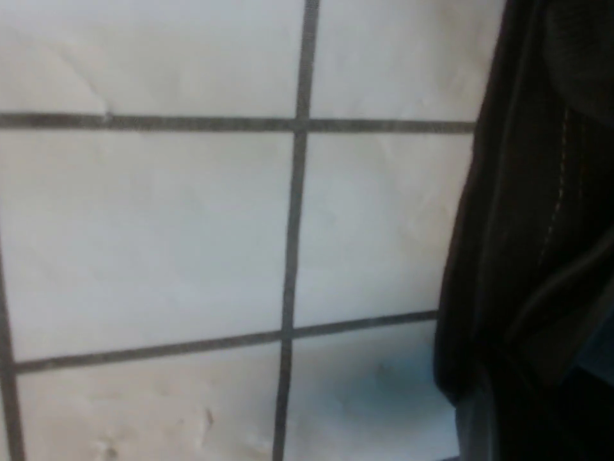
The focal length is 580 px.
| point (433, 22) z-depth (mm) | 97 |
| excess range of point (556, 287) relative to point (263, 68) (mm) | 25 |
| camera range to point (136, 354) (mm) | 97 |
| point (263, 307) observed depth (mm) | 104 |
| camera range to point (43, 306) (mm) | 88 |
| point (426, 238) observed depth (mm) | 112 |
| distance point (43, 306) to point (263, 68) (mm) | 50 |
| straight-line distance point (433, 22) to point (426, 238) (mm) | 39 |
